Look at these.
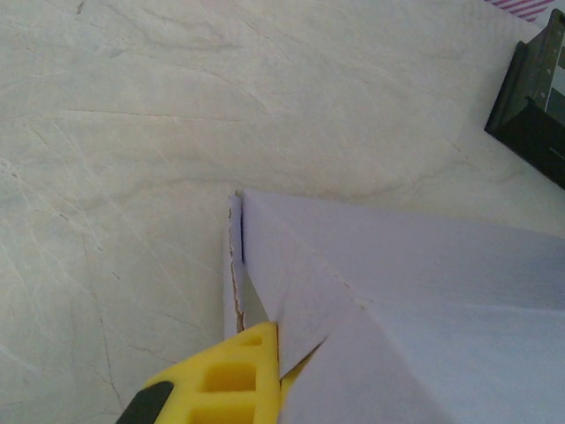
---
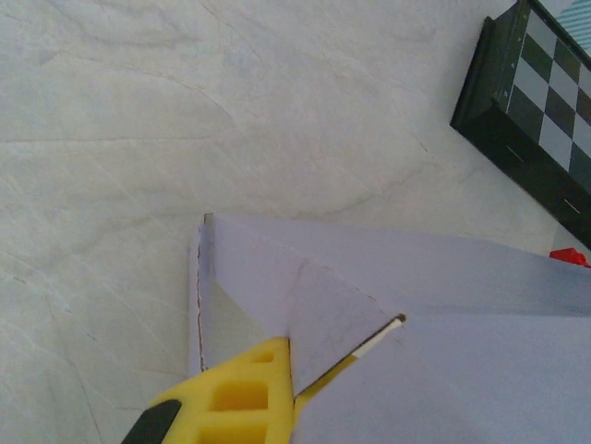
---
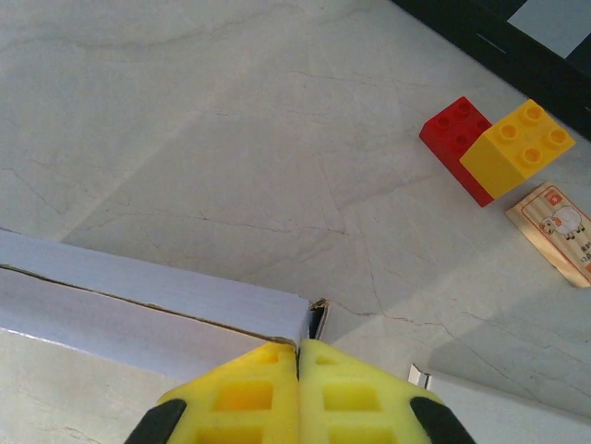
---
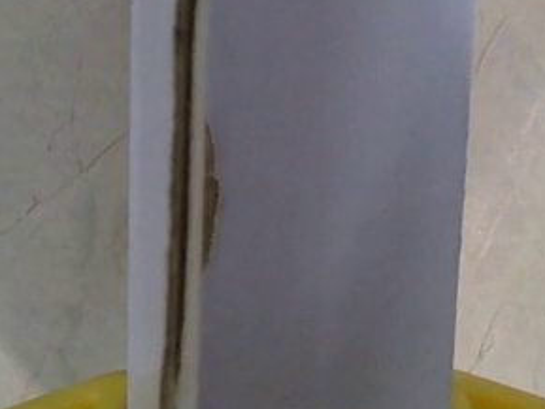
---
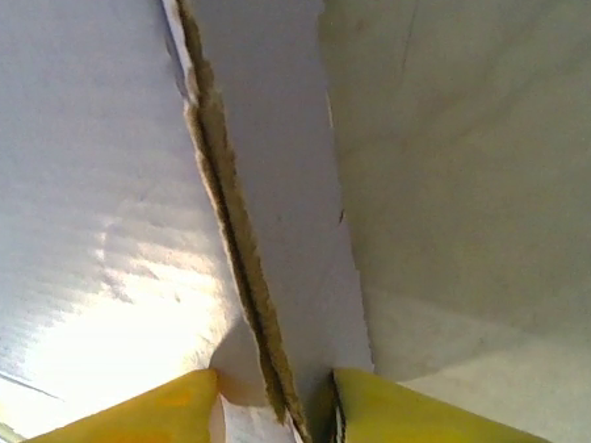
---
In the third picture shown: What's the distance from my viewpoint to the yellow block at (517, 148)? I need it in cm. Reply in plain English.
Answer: Roughly 18.1 cm.
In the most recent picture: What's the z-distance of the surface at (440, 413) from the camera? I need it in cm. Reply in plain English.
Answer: 7.6 cm from the camera.
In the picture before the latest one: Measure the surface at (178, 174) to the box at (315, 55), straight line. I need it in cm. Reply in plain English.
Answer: 1.6 cm or so.
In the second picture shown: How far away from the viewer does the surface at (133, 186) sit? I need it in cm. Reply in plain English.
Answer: It's 18.8 cm away.
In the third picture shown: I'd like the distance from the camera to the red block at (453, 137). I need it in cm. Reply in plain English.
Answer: Close to 22.4 cm.
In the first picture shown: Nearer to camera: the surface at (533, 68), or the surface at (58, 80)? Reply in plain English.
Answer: The surface at (58, 80) is in front.
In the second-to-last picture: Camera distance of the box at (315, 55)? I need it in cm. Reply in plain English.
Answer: The box at (315, 55) sits about 6.3 cm away.
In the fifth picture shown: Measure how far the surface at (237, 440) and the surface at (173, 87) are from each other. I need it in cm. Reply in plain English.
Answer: That's roughly 8.0 cm.
